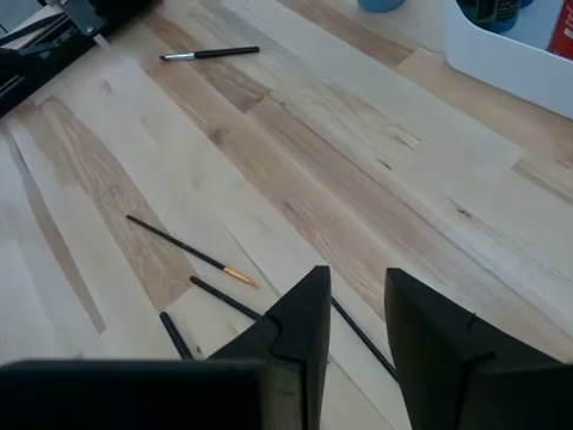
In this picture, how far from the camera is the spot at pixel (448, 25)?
310mm

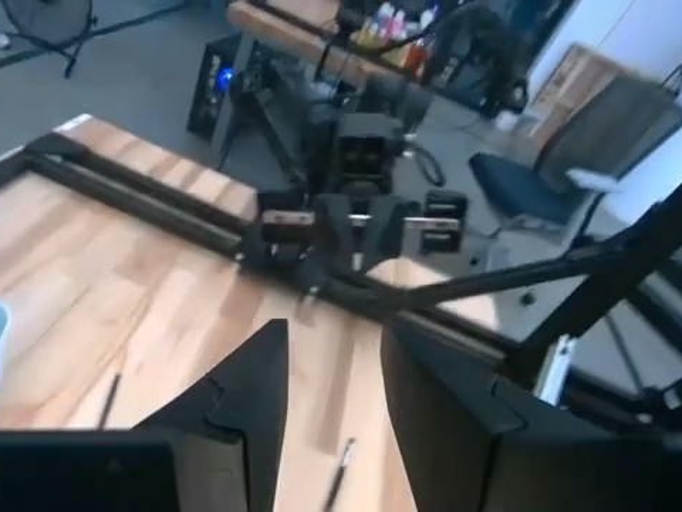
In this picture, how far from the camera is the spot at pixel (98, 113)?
2244mm

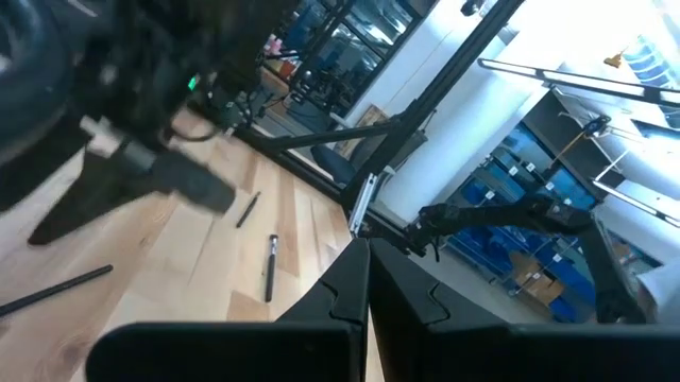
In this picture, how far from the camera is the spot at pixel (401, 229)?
937mm

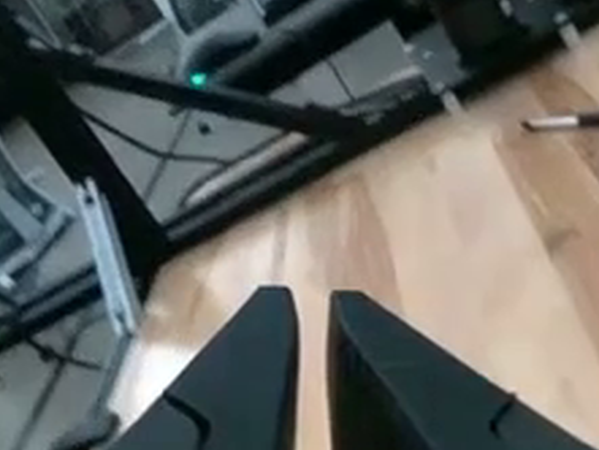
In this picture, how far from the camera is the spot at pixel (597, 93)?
622mm

